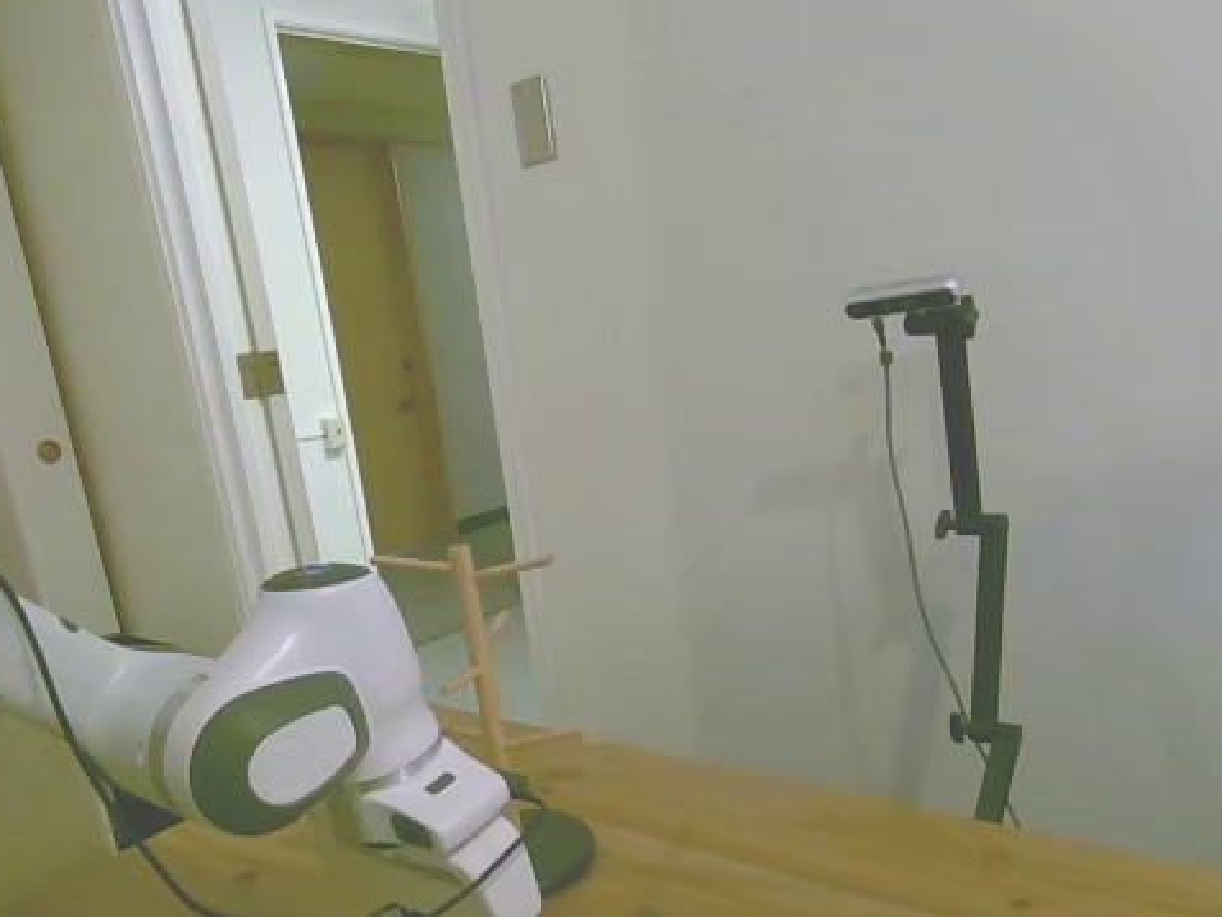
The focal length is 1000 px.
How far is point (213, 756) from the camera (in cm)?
54.5
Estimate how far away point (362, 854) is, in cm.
72.2
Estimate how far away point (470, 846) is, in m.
0.630
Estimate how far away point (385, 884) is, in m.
0.719
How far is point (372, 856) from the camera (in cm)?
71.3
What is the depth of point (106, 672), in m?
0.614
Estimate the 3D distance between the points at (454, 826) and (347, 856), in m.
0.162
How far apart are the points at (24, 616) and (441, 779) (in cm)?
26.2
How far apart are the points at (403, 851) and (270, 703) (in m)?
0.177
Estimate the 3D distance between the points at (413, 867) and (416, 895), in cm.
2.7
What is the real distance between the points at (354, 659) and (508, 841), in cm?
15.3
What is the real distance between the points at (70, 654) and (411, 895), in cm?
27.5
